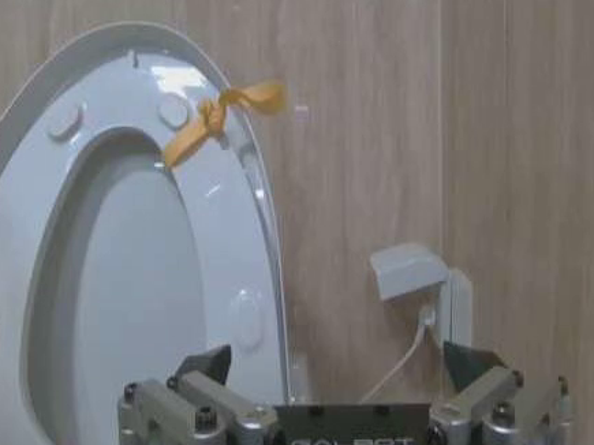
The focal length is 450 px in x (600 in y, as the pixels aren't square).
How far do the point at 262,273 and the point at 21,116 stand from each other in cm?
33.4

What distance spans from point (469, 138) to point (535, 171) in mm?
177

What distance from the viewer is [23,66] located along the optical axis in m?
0.736

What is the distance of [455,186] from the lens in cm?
66.9

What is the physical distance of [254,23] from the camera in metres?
0.743

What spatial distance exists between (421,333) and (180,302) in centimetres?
34.5

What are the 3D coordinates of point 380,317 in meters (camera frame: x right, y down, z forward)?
(0.141, 0.121, 0.738)

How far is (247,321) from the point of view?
1.406ft

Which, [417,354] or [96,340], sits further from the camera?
[417,354]

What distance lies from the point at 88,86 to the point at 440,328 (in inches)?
19.89

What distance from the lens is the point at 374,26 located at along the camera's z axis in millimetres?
734

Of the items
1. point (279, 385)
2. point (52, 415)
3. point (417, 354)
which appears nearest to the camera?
point (279, 385)

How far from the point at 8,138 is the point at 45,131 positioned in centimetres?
5.1

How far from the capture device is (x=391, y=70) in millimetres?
735

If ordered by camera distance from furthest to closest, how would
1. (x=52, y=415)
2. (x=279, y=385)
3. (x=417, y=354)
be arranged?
(x=417, y=354) > (x=52, y=415) > (x=279, y=385)

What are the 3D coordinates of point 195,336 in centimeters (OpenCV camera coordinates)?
(-11.5, 9.8, 51.2)

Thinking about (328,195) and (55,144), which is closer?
(55,144)

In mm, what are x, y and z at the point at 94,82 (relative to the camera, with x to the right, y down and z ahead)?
(-239, -124, 534)

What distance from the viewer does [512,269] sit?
49.4 centimetres

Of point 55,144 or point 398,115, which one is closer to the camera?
point 55,144

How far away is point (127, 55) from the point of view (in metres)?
0.552

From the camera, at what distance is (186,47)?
0.538 meters

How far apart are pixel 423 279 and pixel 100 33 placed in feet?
1.576
